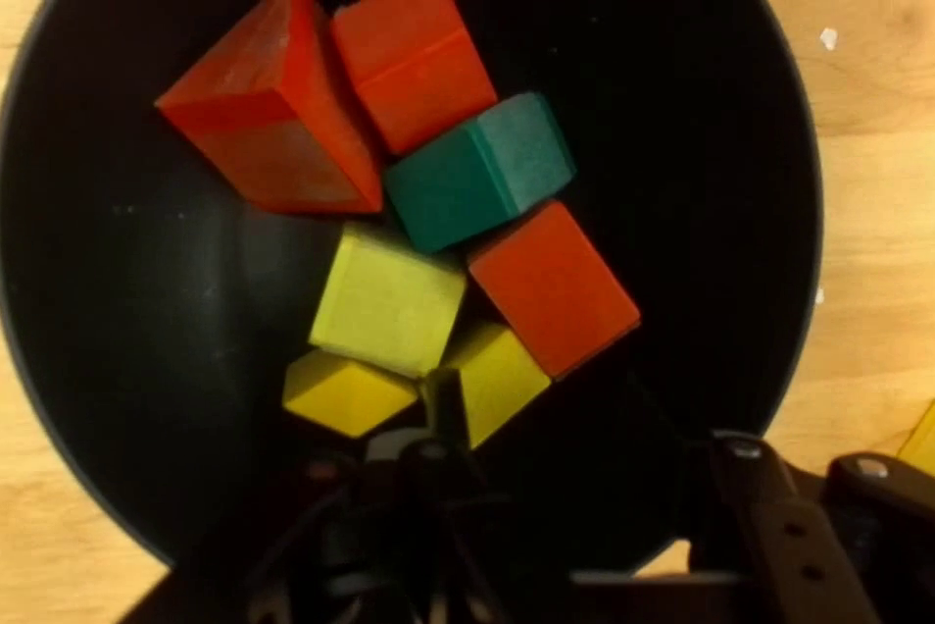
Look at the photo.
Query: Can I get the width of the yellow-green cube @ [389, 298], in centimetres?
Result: Looks like 3.3 cm.
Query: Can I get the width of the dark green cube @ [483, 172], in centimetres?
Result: Looks like 2.4 cm.
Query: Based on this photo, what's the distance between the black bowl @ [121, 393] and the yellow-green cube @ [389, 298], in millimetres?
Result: ~66 mm
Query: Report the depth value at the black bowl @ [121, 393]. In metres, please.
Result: Estimated at 0.161 m.
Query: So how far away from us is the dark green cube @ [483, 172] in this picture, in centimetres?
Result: Estimated at 16.1 cm.
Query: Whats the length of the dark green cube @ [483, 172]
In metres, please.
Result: I make the dark green cube @ [483, 172] about 0.043 m.
